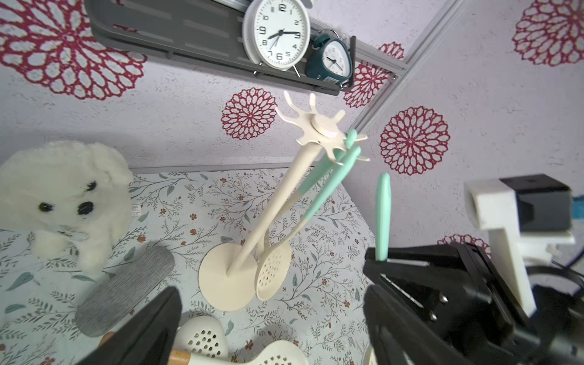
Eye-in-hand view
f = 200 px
What's the along-axis gap between the gripper tips and the plush dog at column 63, row 196 in inches? Roughly is fine. Answer in JSON.
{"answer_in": 6}

Is the plush dog at column 63, row 196 located at the right of the gripper, in this picture? Answer in JSON.
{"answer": false}

